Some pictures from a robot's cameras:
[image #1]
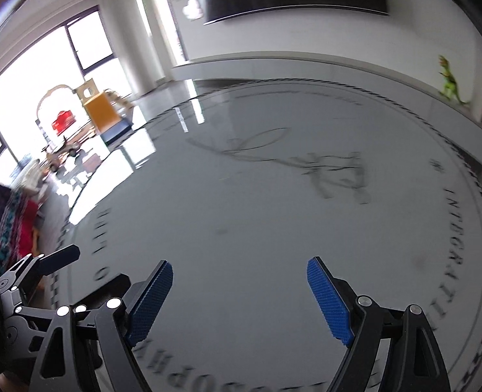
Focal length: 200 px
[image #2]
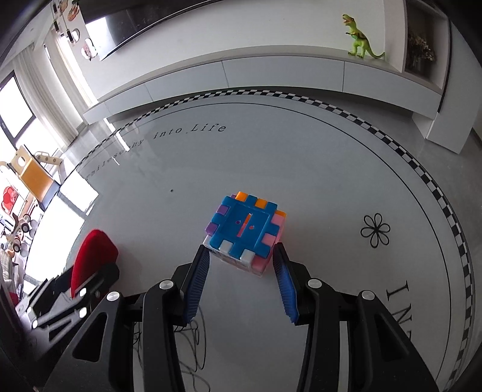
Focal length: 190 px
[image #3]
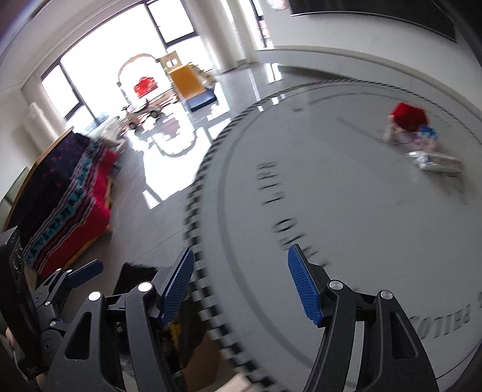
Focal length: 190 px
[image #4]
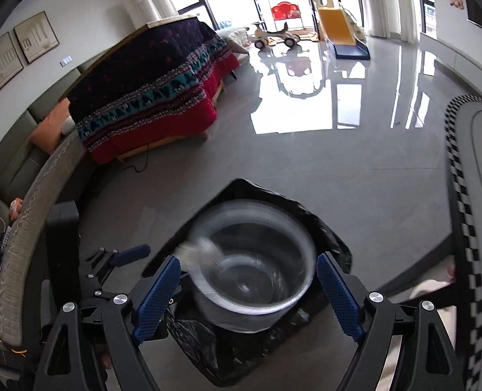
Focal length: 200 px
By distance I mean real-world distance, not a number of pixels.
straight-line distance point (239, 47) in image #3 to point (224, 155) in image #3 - 141.3 inches
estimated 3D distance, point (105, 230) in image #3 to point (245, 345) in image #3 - 47.4 inches
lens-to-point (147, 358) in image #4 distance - 17.8 inches
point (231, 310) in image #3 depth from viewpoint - 6.5 inches
